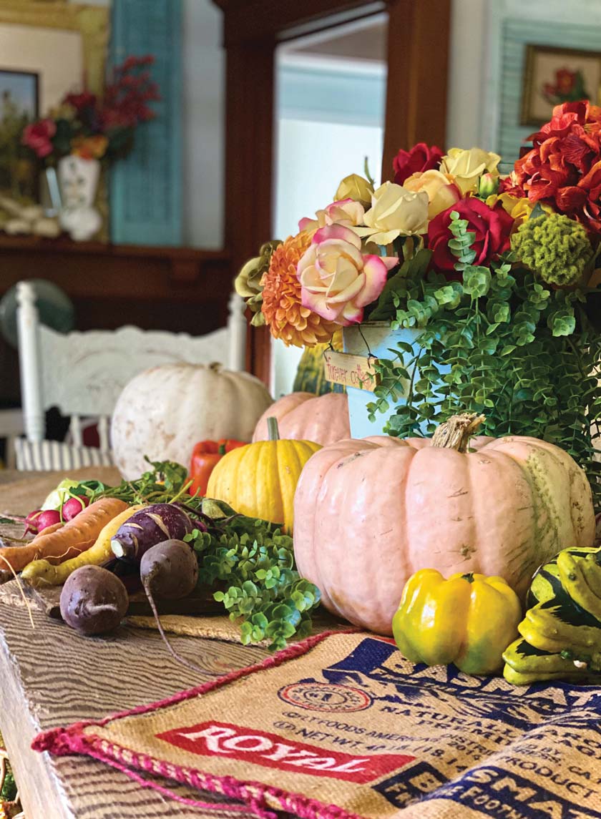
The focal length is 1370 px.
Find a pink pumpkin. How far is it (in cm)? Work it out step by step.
Pixel: (431, 514)
Endpoints: (294, 536), (589, 490)
Apparent span = sqrt((589 - 294)^2 + (536 - 490)^2) = 299 px
Physical span ≈ 21.5 cm
Depth = focal length * physical span / apparent span = 1370 * 21.5 / 299 = 98.5 cm
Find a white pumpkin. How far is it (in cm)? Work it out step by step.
Pixel: (182, 413)
Endpoints: (112, 435), (262, 387)
Apparent span = sqrt((262 - 112)^2 + (435 - 387)^2) = 157 px
Physical span ≈ 20.1 cm
Depth = focal length * physical span / apparent span = 1370 * 20.1 / 157 = 175.4 cm
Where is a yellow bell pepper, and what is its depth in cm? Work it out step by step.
Pixel: (456, 621)
Endpoints: (394, 616), (516, 624)
Apparent span = sqrt((516 - 394)^2 + (624 - 616)^2) = 122 px
Physical span ≈ 8.3 cm
Depth = focal length * physical span / apparent span = 1370 * 8.3 / 122 = 93.2 cm
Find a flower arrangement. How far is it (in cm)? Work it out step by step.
Pixel: (96, 118)
Endpoints: (36, 156), (156, 84)
Apparent span = sqrt((156 - 36)^2 + (156 - 84)^2) = 140 px
Physical span ≈ 38.2 cm
Depth = focal length * physical span / apparent span = 1370 * 38.2 / 140 = 373.8 cm
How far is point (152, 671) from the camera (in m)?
0.930
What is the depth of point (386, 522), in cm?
98.3
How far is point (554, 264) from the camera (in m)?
1.018
